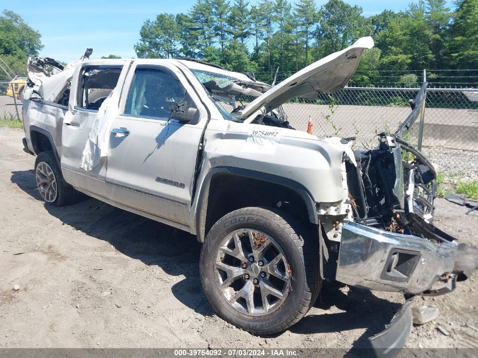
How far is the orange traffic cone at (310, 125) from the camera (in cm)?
705.9
